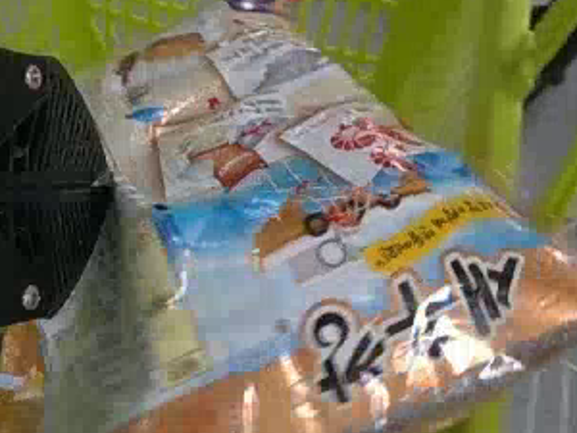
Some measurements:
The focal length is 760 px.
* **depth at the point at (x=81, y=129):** 16.7cm
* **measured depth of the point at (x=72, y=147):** 16.4cm
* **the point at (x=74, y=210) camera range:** 16.4cm
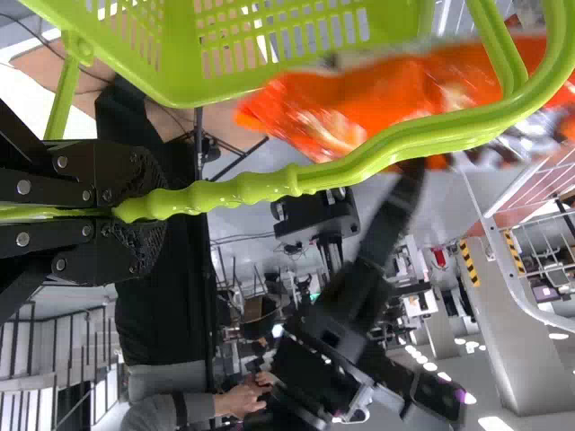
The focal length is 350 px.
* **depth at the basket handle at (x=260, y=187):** 14.9cm
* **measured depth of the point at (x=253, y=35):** 36.4cm
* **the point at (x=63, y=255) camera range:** 13.6cm
